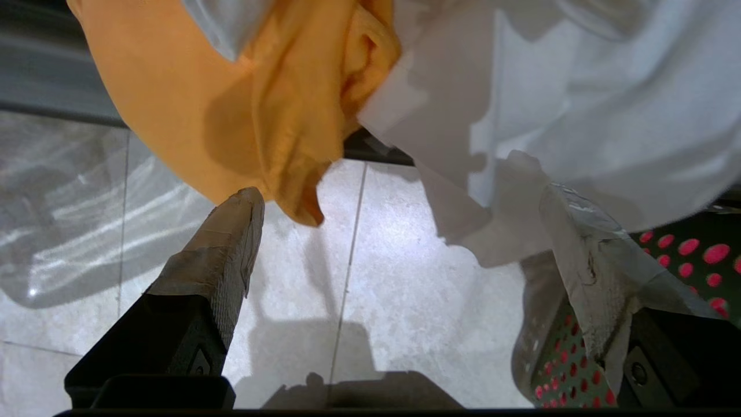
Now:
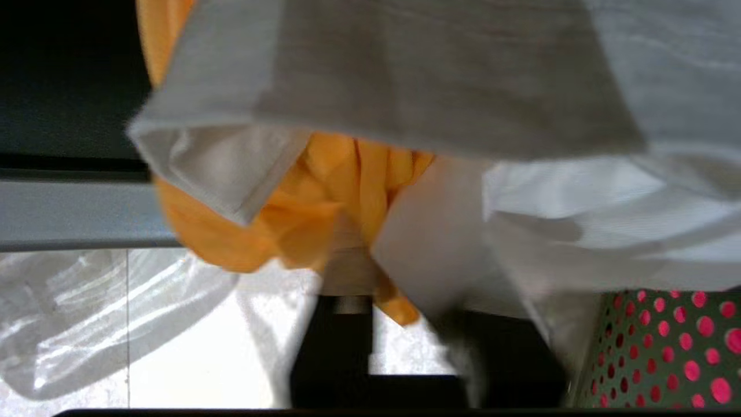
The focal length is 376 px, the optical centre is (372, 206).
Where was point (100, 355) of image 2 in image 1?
[93, 271]
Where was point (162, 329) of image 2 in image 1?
[155, 252]
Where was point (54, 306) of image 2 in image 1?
[51, 219]
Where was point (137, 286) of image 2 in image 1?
[134, 209]
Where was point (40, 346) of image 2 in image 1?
[36, 257]
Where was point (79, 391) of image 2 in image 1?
[71, 303]
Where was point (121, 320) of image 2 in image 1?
[116, 240]
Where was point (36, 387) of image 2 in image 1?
[29, 295]
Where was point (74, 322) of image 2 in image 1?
[70, 238]
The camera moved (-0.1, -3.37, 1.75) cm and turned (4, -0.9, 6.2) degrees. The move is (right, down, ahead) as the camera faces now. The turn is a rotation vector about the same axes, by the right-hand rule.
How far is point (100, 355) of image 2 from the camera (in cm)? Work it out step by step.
Match in image 1: (93, 271)
Lens distortion: small
With the camera's turn undone = (93, 271) rotated by (-4, 0.9, -6.2) degrees = (107, 327)
Parallax in y = 327 − 355 = -28 px
Pixels from centre = 327 − 206 = 121 px
Depth = (focal length × move down − pixels from centre × move ahead) ÷ parallax = (376 × (-3.37) − 121 × 1.75) ÷ (-28) = (-1267.12 − 211.75) ÷ (-28) = -1478.87 ÷ (-28) = 52.8 cm
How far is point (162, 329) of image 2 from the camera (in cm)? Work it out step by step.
Match in image 1: (155, 252)
Lens distortion: small
With the camera's turn undone = (155, 252) rotated by (-4, 0.9, -6.2) degrees = (168, 301)
Parallax in y = 301 − 329 = -28 px
Pixels from centre = 301 − 206 = 95 px
Depth = (focal length × move down − pixels from centre × move ahead) ÷ parallax = (376 × (-3.37) − 95 × 1.75) ÷ (-28) = (-1267.12 − 166.25) ÷ (-28) = -1433.37 ÷ (-28) = 51.2 cm
